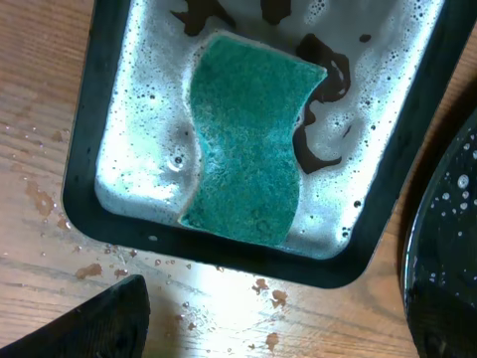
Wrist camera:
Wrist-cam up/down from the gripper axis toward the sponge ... up
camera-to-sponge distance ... 18.5 centimeters
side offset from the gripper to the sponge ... left by 1.8 centimeters
